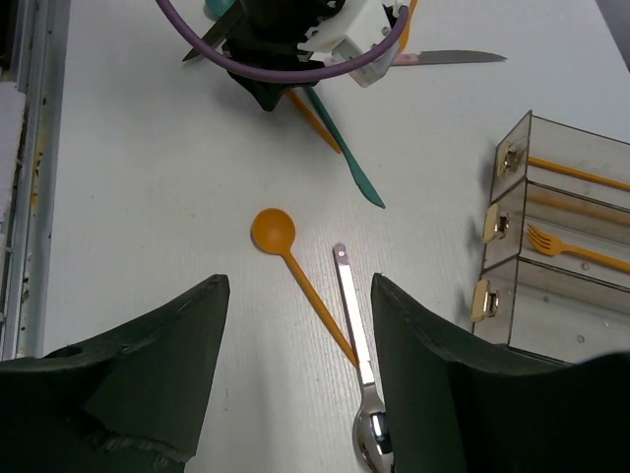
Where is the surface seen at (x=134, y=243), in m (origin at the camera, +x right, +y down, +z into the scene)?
(-0.175, 0.002, 0.372)

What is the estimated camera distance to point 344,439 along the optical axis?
0.333 metres

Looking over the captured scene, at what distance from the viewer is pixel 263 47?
330 millimetres

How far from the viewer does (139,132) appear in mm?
411

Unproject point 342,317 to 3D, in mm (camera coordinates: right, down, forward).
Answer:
(25, 72, 367)

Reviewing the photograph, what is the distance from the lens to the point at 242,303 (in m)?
0.363

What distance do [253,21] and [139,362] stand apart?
1.069 ft

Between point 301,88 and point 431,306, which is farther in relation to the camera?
point 301,88

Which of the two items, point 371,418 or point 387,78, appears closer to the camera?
point 371,418

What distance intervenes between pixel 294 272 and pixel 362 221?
90 mm

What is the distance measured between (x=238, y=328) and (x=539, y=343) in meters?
0.293

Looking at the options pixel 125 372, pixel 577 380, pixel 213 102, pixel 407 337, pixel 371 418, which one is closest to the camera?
pixel 577 380

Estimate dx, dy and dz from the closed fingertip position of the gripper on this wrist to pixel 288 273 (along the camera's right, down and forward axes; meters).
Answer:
(-0.019, 0.014, 0.227)

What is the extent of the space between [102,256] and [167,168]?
0.359 feet

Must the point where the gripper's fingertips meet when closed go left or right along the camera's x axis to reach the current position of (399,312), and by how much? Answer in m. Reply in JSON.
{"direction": "right", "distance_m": 0.029}

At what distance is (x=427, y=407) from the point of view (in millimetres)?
79

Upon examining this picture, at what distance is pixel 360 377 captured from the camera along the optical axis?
34.8 centimetres

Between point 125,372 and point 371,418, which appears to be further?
point 371,418

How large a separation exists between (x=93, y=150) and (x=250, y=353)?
0.268 metres

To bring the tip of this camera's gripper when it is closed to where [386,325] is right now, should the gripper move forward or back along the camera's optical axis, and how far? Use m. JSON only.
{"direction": "back", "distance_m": 0.027}

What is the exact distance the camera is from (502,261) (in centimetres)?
35.4

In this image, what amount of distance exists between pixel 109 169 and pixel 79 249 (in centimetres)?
8.8

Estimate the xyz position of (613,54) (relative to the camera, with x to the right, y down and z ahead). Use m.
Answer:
(0.399, -0.251, 0.511)

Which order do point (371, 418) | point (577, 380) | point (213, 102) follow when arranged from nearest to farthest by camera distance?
point (577, 380), point (371, 418), point (213, 102)

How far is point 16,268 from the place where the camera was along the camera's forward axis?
14.08 inches

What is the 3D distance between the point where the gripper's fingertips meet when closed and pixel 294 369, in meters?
0.222

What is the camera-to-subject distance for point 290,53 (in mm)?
321
